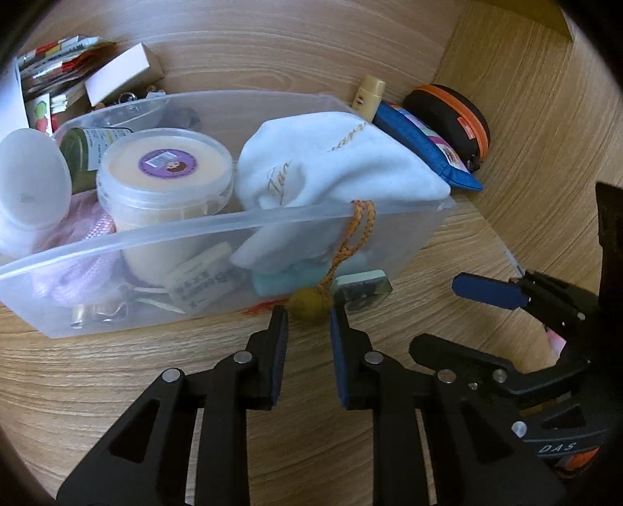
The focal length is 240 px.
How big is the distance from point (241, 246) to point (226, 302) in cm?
5.0

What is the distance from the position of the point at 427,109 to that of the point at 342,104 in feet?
0.62

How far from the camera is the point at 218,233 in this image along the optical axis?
0.07m

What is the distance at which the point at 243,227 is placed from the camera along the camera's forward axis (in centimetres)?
7.1

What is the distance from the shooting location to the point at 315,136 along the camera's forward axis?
0.10m

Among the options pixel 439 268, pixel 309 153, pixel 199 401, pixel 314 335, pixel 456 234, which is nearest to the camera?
pixel 199 401

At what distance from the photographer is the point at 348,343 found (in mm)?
87

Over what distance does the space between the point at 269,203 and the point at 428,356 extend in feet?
0.35

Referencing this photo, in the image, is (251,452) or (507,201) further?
(507,201)

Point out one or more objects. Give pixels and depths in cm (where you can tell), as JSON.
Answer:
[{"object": "orange cord", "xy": [358, 234]}, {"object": "yellow-green ball", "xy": [310, 306], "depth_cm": 12.3}, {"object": "white cloth pouch", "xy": [335, 164], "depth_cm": 8.5}, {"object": "cream jar", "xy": [164, 171], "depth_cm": 8.5}, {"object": "small square charm", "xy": [362, 290], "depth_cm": 13.1}, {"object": "blue pouch", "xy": [425, 144], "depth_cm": 24.8}]

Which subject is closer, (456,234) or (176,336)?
(176,336)

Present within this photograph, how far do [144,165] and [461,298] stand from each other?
0.24m

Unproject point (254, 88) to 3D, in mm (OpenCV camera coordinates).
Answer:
(-76, -216, 258)

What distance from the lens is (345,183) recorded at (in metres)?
0.09

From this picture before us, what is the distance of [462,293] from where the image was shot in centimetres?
14.6

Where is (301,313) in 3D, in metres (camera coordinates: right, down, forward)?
(-0.005, 0.033, 0.126)

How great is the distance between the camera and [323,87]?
291 millimetres

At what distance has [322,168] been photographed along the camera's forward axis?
85 millimetres
